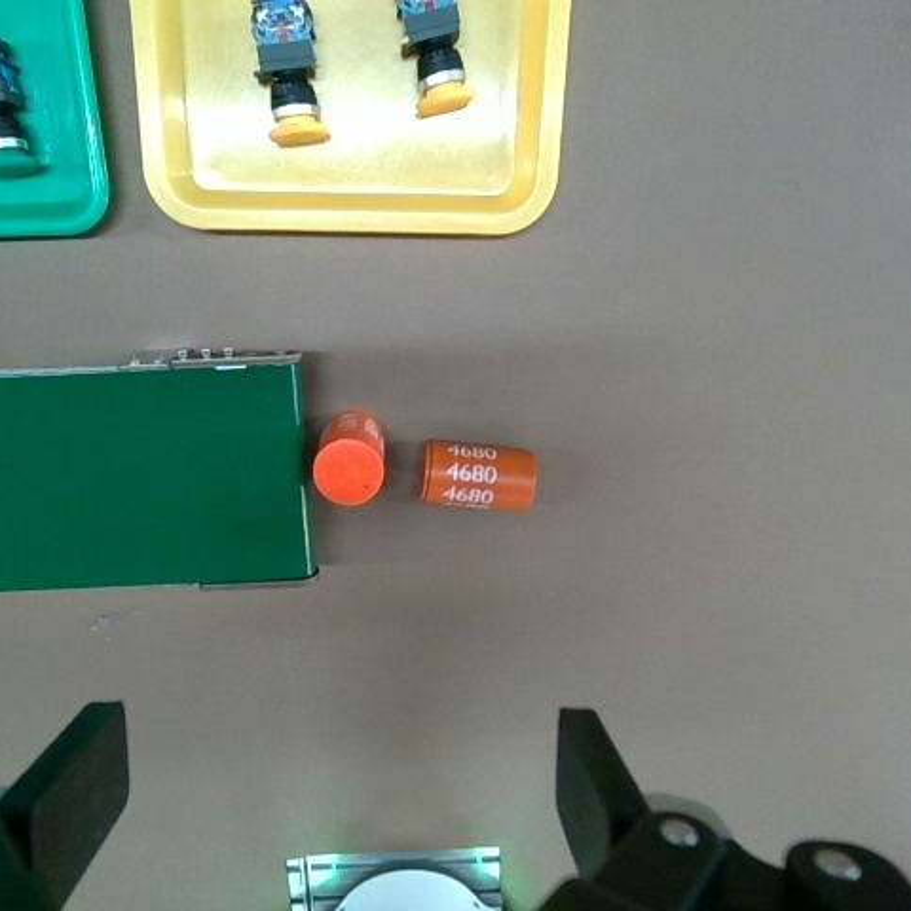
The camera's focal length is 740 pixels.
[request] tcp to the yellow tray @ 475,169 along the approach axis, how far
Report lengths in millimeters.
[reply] 360 millimeters
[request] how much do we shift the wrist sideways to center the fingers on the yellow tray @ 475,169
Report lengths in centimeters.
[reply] 6.7 centimeters right
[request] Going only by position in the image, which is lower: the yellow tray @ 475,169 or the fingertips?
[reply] the fingertips
